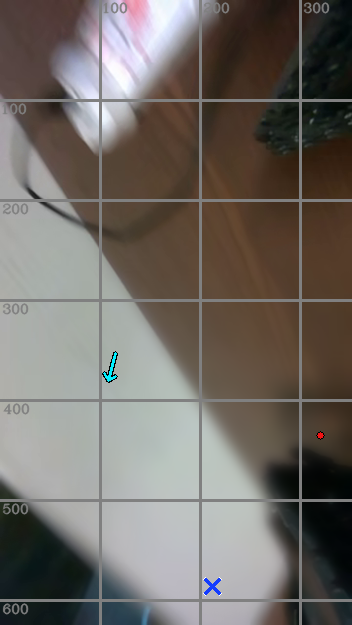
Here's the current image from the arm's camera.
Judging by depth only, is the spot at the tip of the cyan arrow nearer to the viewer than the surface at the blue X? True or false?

true

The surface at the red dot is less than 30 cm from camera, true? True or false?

false

